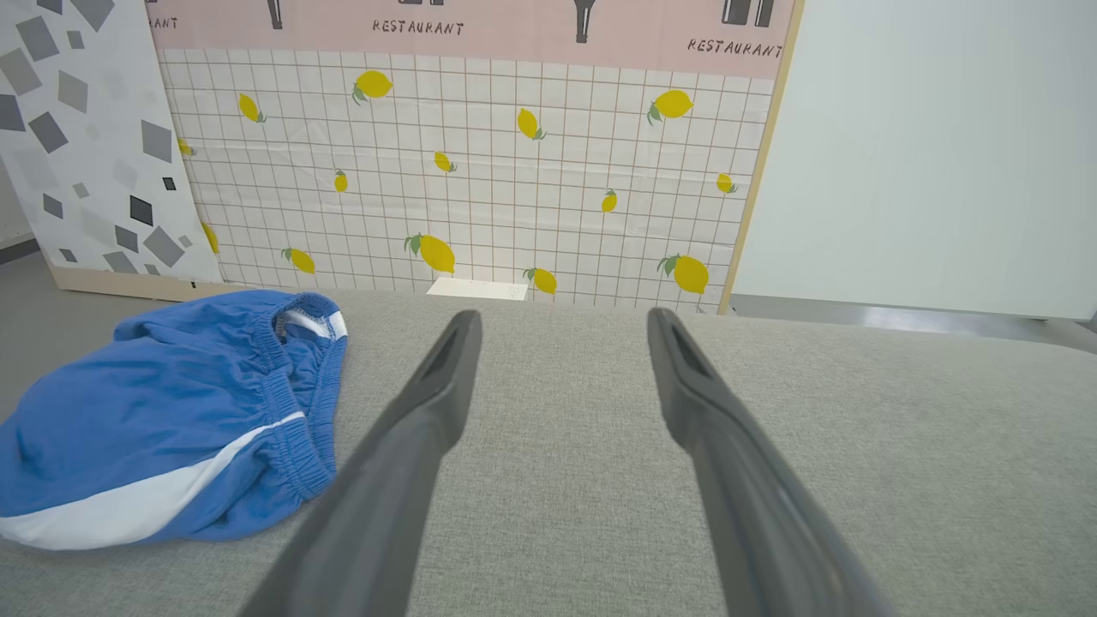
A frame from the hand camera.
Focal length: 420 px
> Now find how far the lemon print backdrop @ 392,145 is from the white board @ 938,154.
approx. 1261 millimetres
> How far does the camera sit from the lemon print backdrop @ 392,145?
approx. 883 millimetres
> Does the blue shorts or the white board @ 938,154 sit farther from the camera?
the white board
